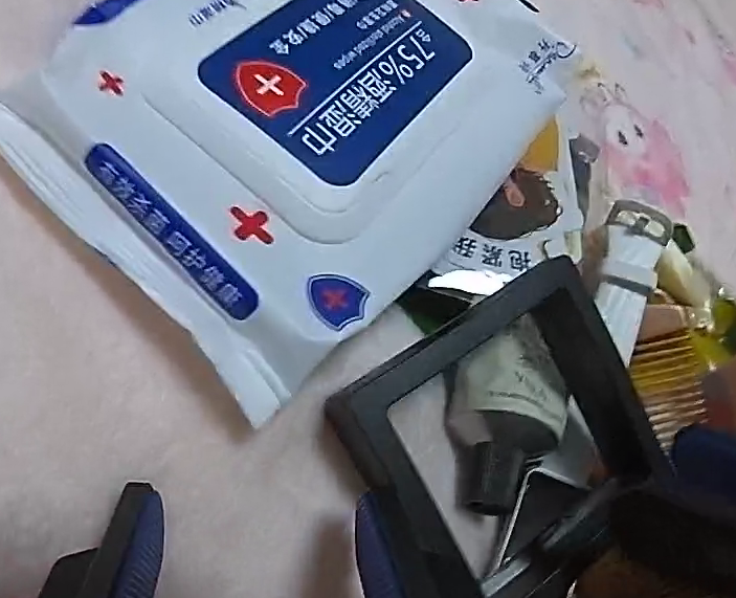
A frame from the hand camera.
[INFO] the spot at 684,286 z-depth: 20 cm.
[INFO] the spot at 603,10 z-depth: 33 cm.
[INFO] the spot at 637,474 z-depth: 15 cm.
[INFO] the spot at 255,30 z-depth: 14 cm.
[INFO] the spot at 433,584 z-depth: 9 cm.
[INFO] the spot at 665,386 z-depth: 20 cm.
